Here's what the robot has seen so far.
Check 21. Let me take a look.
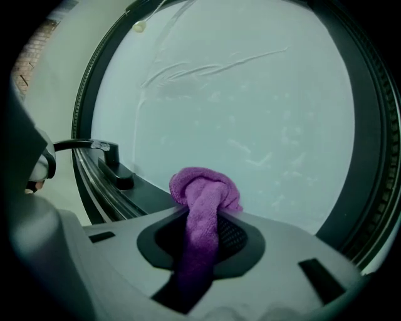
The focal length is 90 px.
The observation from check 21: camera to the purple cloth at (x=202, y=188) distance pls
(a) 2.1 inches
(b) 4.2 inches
b
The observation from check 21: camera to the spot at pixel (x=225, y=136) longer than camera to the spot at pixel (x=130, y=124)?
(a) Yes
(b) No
b
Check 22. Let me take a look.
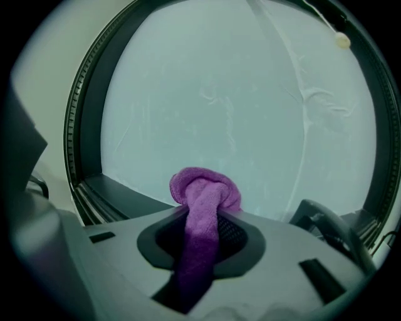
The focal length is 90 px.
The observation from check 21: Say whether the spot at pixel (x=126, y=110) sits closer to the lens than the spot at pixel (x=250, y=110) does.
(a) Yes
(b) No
b
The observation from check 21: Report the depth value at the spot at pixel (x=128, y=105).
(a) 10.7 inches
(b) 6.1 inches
b
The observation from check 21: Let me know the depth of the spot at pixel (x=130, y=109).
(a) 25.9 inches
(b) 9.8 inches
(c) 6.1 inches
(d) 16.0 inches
c
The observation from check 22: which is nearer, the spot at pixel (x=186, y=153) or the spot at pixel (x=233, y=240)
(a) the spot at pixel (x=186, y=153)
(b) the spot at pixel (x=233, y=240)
b
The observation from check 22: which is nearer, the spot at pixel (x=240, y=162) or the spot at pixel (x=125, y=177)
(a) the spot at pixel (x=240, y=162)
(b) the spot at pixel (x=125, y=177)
a
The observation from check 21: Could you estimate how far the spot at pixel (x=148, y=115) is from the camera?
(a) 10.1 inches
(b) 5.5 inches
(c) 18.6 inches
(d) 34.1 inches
b
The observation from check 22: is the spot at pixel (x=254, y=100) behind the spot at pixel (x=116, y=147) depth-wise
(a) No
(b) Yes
a
